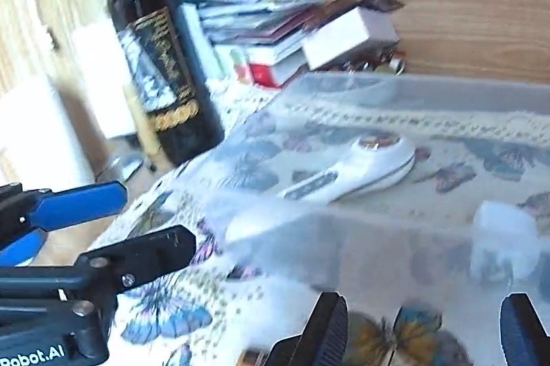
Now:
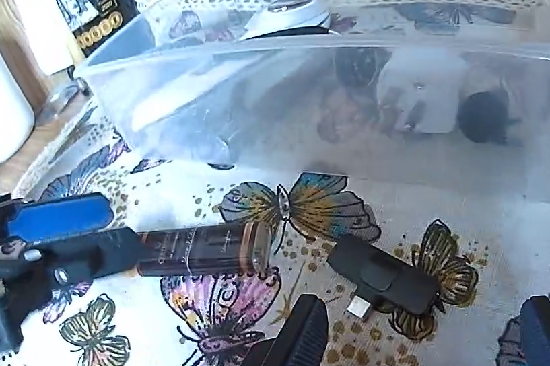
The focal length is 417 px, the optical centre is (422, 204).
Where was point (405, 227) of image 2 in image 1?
[491, 362]
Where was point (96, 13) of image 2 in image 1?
[174, 99]
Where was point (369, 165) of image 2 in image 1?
[458, 307]
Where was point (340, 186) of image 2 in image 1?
[437, 324]
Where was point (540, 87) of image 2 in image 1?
out of view
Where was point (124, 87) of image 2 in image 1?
[239, 212]
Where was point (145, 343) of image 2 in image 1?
out of view
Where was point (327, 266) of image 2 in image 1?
out of view
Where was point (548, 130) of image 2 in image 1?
out of view
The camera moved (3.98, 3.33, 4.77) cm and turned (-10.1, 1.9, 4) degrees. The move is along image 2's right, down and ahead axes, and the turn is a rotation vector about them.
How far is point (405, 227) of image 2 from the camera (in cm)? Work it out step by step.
Match in image 1: (491, 362)
Lens distortion: too large to triangulate
Depth by eye ≈ 16.7 cm
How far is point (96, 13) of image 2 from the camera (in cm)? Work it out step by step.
Match in image 1: (174, 99)
Lens distortion: too large to triangulate
Depth by eye ≈ 26.1 cm
